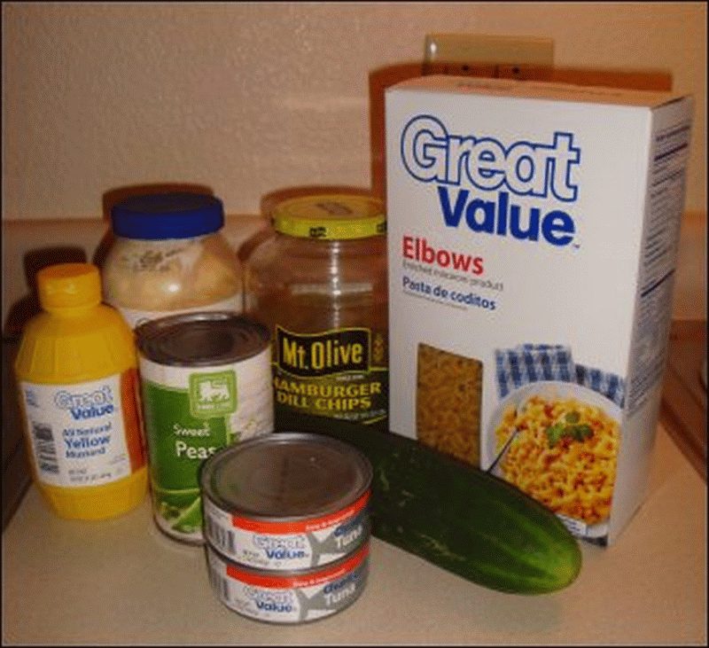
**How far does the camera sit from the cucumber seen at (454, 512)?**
About 72.4 cm.

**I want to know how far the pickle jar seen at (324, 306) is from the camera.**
About 82.3 cm from the camera.

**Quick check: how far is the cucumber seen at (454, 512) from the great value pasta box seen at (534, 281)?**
Close to 13.0 cm.

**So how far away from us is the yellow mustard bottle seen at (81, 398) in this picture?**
That's 74.5 cm.

